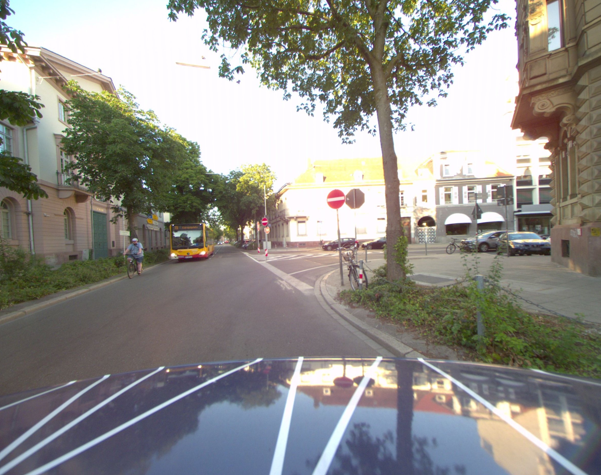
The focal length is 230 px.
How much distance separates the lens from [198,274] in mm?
11409

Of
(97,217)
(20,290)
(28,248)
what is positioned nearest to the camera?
(20,290)

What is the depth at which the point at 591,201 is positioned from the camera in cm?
549

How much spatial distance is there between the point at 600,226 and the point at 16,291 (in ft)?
49.1

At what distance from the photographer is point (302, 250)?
93.6 feet

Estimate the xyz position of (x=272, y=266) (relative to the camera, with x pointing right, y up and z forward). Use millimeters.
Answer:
(-1585, -1685, 13330)

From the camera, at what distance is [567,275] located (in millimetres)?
6518

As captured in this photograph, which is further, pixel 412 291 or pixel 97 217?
pixel 97 217

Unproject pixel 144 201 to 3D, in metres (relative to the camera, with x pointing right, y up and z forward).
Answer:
(-9.48, 2.20, 14.22)

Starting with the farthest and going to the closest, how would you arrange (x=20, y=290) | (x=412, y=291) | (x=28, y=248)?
(x=28, y=248) > (x=20, y=290) > (x=412, y=291)

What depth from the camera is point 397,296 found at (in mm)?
3862

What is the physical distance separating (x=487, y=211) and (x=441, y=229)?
20.6ft

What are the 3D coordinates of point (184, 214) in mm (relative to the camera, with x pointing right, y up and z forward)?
(-15791, 3077, 31745)

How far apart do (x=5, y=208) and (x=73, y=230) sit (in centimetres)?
436

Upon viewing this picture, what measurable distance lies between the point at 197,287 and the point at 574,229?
11.5 m

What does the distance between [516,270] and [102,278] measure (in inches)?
642

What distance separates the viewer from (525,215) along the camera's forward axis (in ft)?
98.0

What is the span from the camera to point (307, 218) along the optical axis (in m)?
31.4

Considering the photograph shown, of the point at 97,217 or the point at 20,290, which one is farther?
the point at 97,217

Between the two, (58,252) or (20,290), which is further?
(58,252)

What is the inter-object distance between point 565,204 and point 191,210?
1327 inches

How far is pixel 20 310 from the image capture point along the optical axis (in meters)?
6.01

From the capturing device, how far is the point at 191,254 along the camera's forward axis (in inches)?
683
